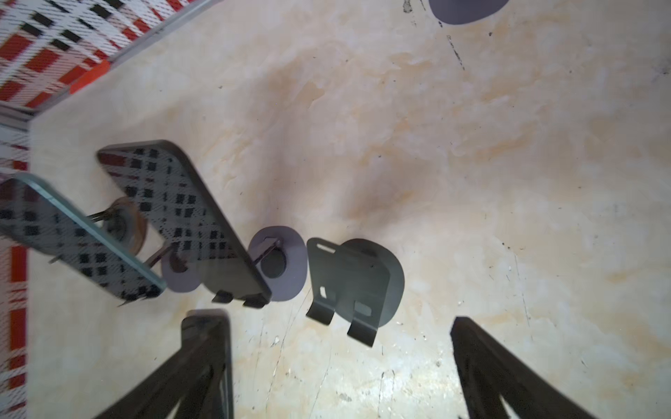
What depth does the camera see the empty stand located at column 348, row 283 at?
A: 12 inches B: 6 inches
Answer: B
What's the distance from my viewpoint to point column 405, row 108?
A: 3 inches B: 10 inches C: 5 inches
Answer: B
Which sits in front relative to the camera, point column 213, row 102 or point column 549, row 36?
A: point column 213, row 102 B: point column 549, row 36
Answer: B
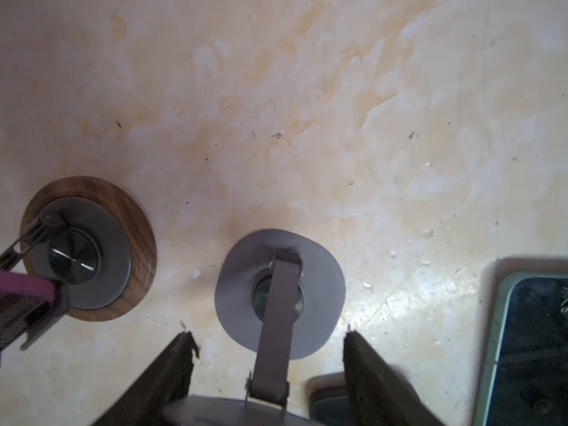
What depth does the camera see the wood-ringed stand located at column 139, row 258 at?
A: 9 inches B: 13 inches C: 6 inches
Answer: C
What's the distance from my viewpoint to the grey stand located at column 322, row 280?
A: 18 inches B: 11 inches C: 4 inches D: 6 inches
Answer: D
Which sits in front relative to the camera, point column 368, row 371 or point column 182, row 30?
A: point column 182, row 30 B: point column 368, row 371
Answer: B
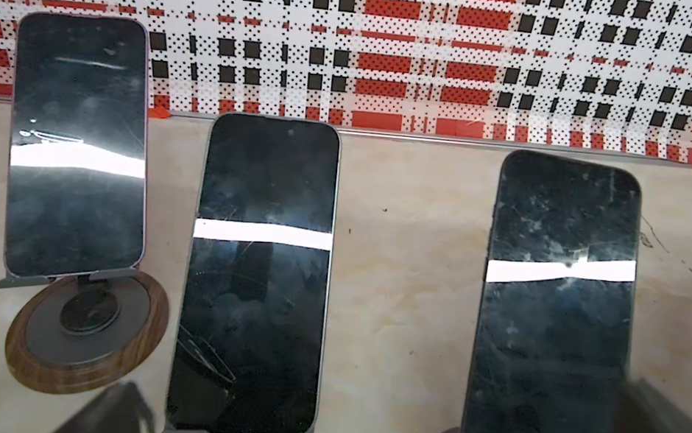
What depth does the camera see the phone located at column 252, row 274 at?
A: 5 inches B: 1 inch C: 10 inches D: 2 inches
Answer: C
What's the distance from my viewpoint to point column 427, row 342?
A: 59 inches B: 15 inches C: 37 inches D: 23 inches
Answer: B
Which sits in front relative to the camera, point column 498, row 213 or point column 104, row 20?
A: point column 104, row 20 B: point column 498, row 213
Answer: B
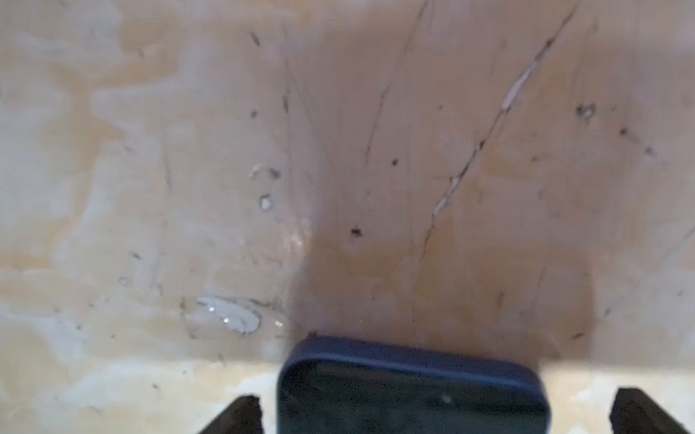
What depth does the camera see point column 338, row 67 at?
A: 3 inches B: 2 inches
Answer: A
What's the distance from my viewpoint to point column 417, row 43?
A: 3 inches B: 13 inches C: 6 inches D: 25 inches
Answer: A
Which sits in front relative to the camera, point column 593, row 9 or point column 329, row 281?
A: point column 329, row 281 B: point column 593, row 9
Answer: B
